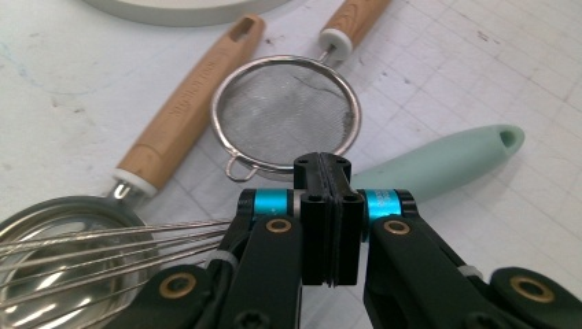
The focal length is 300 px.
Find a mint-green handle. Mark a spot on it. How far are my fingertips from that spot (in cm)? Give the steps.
Where the fingertips would meet: at (316, 183), depth ≈ 11.4 cm
Mint-green handle: at (455, 159), depth ≈ 14.6 cm
Forward = object depth - fingertip depth = 14.6 - 11.4 = 3.2 cm
Right of the fingertips ≈ 7.1 cm
Down from the fingertips ≈ -1.0 cm
Total distance = √(forward² + right² + down²) = √(3.2² + 7.1² + (-1.0)²) = 7.9 cm
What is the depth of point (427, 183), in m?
0.14
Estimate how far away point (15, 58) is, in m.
0.17
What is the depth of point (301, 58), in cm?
15.5
